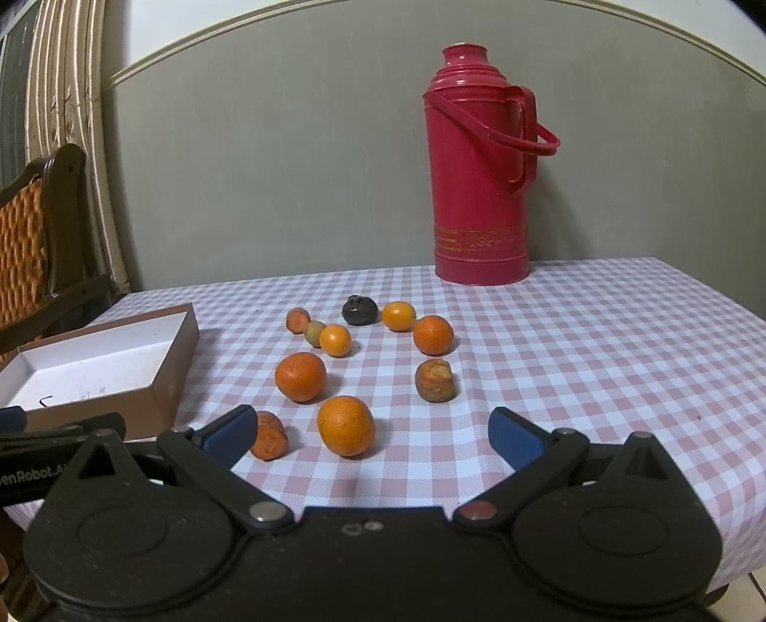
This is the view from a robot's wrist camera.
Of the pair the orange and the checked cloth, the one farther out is the checked cloth.
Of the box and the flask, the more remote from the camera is the flask.
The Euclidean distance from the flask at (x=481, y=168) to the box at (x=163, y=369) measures 439 mm.
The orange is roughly 35 mm across.
